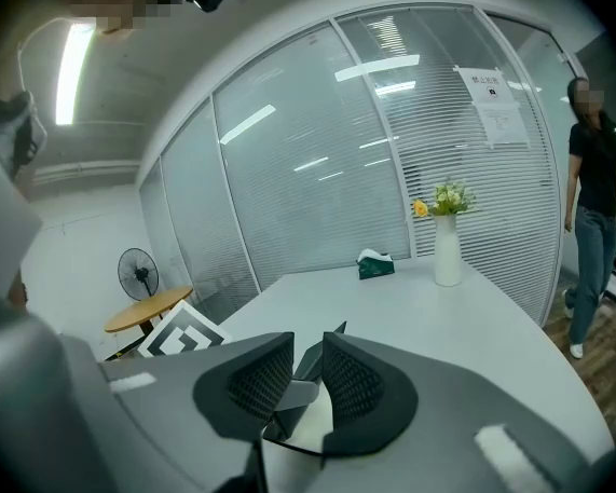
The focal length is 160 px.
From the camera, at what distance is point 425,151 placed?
611mm

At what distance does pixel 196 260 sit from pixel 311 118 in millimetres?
1597

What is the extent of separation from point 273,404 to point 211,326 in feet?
0.28

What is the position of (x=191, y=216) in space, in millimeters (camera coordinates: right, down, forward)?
(-1105, -295, 1351)

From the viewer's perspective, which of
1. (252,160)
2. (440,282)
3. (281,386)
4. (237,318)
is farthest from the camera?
(252,160)

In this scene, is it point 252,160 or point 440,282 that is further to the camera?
point 252,160

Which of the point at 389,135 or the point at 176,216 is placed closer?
the point at 389,135

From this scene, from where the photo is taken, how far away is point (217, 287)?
144.5 centimetres

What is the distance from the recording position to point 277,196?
968 mm

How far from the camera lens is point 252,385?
6.5 cm

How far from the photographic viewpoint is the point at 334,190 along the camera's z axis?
834mm

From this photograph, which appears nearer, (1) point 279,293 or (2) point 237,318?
(2) point 237,318

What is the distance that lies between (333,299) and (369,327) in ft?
0.70

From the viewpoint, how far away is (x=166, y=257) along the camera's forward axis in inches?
70.51

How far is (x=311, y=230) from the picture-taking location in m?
0.94

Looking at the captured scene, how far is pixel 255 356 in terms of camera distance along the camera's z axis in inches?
2.81

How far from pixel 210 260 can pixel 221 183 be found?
702 millimetres

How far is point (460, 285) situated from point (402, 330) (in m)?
0.28

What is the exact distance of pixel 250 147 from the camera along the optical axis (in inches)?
37.61

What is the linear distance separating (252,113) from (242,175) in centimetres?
42.7

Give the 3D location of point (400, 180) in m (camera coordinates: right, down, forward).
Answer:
(0.439, -0.316, 0.687)

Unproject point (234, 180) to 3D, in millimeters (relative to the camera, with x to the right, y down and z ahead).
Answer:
(-520, -471, 1065)

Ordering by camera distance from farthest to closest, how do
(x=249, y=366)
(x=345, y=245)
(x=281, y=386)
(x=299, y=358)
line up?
(x=345, y=245) > (x=299, y=358) > (x=281, y=386) > (x=249, y=366)
